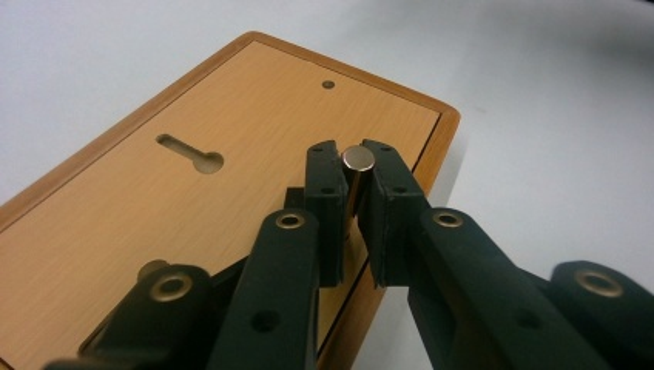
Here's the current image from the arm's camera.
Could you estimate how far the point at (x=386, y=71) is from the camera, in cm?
20.8 cm.
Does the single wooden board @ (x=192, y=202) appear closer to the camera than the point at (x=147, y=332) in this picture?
No.
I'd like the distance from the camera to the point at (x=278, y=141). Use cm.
13.6 cm.
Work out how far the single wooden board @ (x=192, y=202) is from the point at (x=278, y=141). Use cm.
4.1 cm.
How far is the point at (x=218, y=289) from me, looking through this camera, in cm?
6.5 cm.
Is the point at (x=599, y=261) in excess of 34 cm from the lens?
No.
